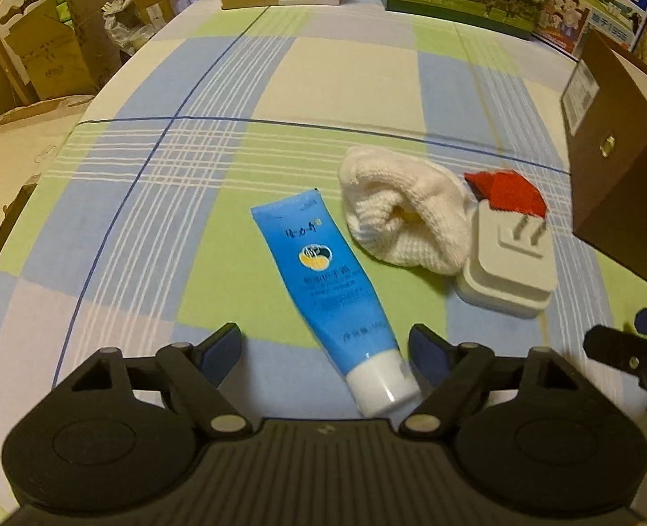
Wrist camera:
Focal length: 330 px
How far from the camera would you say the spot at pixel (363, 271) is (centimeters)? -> Maybe 17.7 cm.
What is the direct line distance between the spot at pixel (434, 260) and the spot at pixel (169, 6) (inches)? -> Straight line: 40.0 in.
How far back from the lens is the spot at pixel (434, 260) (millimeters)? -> Around 163 mm.
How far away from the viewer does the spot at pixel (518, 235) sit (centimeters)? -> I'd say 16.7 cm.
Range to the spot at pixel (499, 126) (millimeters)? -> It's 265 mm away.
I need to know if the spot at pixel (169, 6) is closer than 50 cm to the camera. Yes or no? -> no
